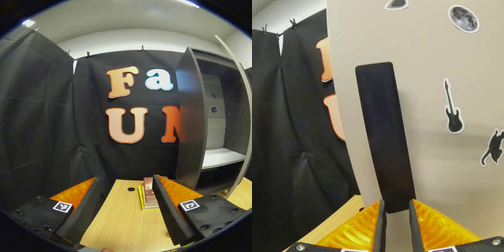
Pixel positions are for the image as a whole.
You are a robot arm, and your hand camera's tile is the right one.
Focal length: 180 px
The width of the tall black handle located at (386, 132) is 2.6 centimeters.
